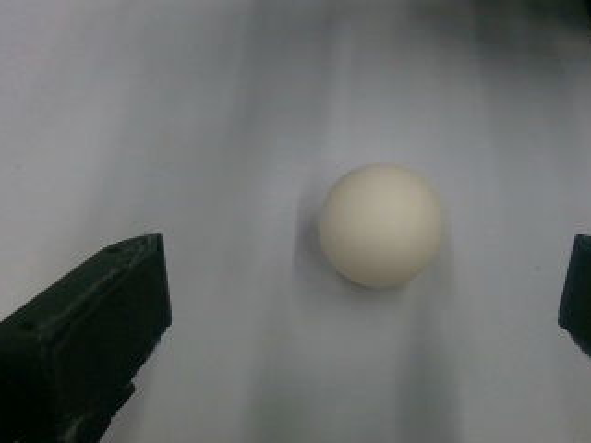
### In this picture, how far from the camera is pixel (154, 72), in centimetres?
~19.2 centimetres.

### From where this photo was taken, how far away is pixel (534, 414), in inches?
~4.7 inches.

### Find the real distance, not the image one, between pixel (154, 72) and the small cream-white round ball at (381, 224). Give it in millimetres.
~138 millimetres.

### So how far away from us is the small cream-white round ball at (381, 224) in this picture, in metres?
~0.115 metres.

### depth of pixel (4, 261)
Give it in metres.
~0.157 metres.

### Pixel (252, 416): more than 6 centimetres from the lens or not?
Yes.

